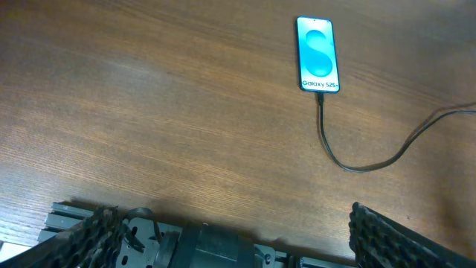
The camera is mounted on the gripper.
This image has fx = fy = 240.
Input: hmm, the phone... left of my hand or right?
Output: Right.
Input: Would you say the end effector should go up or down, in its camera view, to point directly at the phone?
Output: Up.
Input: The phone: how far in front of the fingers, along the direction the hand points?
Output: About 41.5 centimeters.
